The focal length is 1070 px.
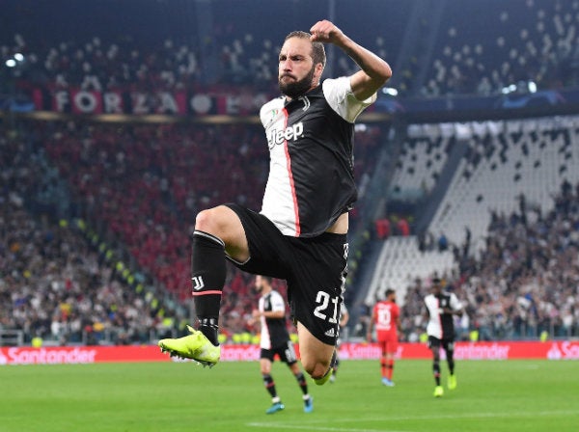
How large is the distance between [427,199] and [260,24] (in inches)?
504

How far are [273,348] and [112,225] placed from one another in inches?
1108

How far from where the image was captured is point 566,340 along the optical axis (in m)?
41.1

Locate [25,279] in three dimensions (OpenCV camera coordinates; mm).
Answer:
(-10409, 2493, 42375)

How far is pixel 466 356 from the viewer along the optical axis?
42062mm

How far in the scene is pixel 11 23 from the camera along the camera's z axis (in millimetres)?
51406

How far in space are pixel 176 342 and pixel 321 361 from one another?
5.77 feet

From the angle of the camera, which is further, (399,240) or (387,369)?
(399,240)

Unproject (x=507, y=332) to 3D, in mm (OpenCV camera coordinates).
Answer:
(8450, 4515, 41719)

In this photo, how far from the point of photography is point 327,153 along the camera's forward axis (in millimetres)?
7543

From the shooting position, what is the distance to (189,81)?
52031mm

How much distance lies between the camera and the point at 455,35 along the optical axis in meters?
54.9

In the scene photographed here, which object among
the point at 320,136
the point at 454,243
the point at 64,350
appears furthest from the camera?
the point at 454,243

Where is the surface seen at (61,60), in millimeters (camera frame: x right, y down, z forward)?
(-10714, -7316, 50438)

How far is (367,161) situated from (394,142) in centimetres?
192

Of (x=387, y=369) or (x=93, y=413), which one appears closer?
(x=93, y=413)

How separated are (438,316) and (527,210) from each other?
2625 centimetres

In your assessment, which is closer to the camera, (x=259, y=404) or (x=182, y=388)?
(x=259, y=404)

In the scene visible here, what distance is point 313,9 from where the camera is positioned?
176ft

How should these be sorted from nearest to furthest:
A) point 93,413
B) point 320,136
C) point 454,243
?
point 320,136, point 93,413, point 454,243

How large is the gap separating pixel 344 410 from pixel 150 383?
31.2 ft

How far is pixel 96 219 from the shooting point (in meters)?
47.0

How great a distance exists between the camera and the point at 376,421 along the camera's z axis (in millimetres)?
16859
